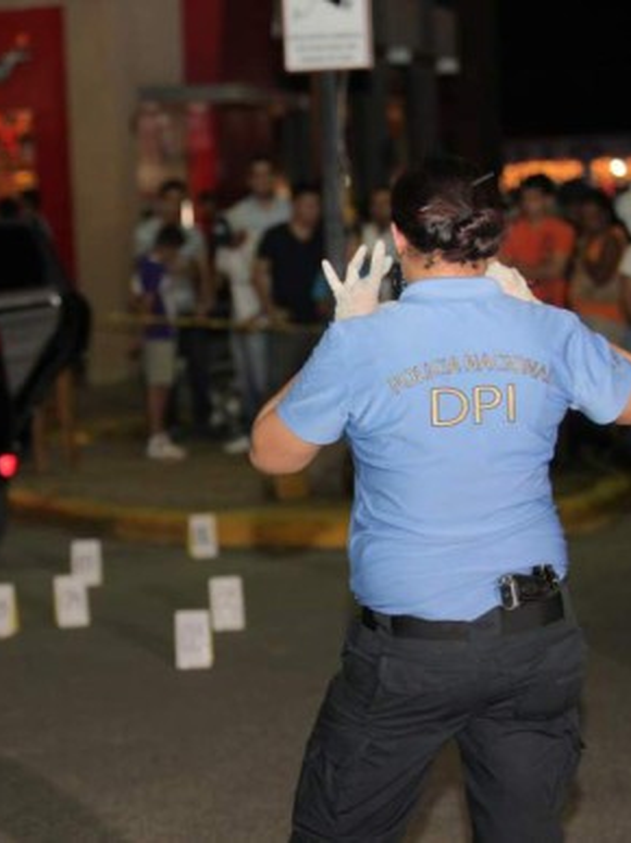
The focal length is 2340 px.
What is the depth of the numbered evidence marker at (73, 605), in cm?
1041.0
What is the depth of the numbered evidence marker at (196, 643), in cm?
934.4
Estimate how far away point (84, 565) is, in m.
11.461
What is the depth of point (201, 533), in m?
12.461
